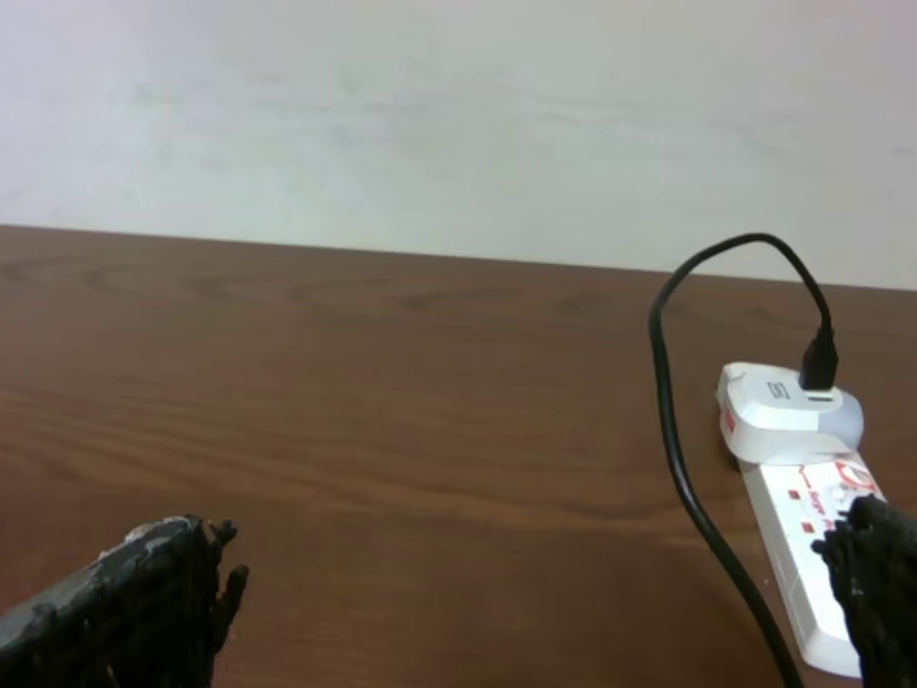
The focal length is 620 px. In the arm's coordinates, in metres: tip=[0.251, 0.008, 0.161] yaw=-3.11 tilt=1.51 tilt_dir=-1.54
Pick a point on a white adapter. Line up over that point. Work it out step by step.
White adapter: at (791, 429)
Spot straight below the gripper: below the image
Offset right in the image ≈ 0.145 m
Offset up in the image ≈ 0.193 m
Image right, in the arm's axes = (cos(yaw), sin(yaw)) = (cos(-3.11), sin(-3.11)) = (-1.000, -0.032)
Image up, in the arm's axes = (-sin(yaw), cos(yaw)) = (0.032, -1.000)
Move = offset right × image right + offset up × image up = 0.145 × (-1.000, -0.032) + 0.193 × (0.032, -1.000) = (-0.139, -0.198) m
Goal = tip + move = (0.251, 0.008) + (-0.139, -0.198) = (0.112, -0.190) m
Length of the move = √((-0.139)² + (-0.198)²) = 0.242 m
Lined up to begin with (within 0.02 m)? 0.242 ≥ 0.02, so no
